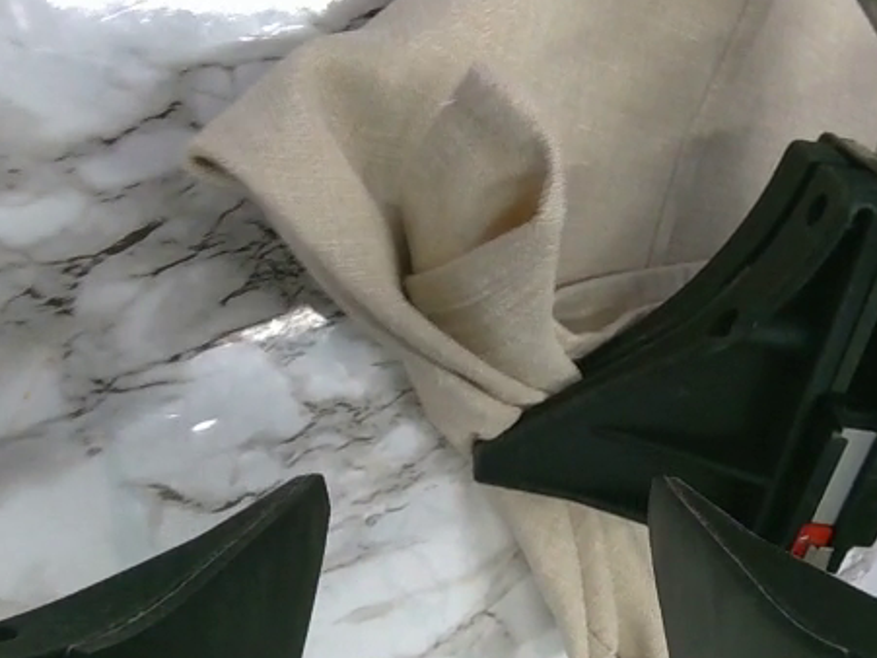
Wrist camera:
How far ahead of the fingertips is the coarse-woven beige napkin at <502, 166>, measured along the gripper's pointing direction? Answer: 4 centimetres.
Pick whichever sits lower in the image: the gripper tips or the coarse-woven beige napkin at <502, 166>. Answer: The gripper tips.
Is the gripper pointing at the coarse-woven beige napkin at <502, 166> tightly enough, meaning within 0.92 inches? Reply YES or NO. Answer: NO.
